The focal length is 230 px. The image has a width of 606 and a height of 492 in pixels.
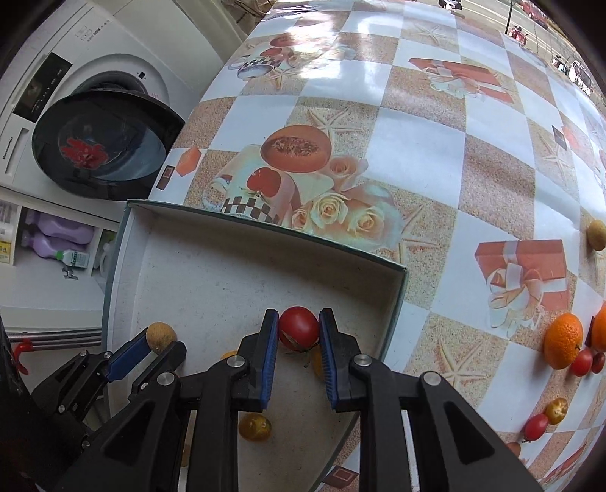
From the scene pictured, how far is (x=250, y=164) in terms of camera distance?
16.3cm

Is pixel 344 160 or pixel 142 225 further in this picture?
pixel 142 225

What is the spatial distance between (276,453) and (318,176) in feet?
0.652

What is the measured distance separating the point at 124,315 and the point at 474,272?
281 mm

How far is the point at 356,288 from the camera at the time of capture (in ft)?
0.415

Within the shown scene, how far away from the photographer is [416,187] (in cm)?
12.5

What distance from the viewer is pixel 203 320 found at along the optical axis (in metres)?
0.153

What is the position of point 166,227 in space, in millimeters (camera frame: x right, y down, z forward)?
(-113, -27, 177)

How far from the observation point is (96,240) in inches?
25.13

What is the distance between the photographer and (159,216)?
179 millimetres

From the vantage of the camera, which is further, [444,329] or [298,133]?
[298,133]

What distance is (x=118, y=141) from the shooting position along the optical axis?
505 millimetres

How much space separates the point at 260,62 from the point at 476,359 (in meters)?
0.322

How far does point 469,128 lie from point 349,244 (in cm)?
13.0

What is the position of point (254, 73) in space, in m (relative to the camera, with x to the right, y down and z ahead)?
(-0.044, -0.191, 0.181)

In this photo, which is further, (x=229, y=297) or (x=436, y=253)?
(x=229, y=297)

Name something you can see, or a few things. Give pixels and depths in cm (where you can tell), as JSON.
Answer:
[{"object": "red tomato", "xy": [299, 327], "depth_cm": 11.2}, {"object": "brown fruit", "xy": [597, 235]}, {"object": "yellow tomato", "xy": [556, 410]}]

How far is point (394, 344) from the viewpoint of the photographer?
11.9cm
